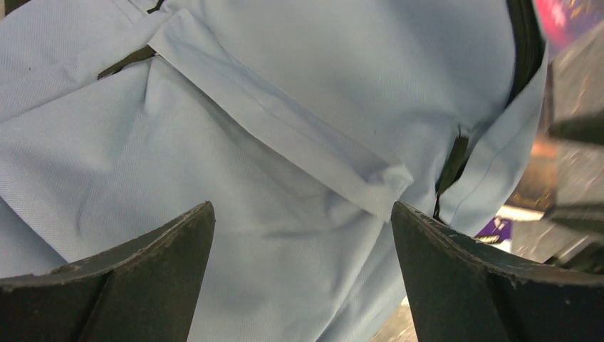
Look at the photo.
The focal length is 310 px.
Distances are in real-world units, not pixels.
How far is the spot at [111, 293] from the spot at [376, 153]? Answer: ~0.195 metres
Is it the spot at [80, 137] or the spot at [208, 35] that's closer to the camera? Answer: the spot at [80, 137]
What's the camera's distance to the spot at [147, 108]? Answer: ~0.221 metres
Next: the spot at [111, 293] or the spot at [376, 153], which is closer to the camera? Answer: the spot at [111, 293]
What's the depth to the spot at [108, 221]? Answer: ~0.200 metres
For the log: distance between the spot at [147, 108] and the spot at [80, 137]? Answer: ~0.046 metres
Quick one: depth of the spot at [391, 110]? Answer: ~0.242 metres
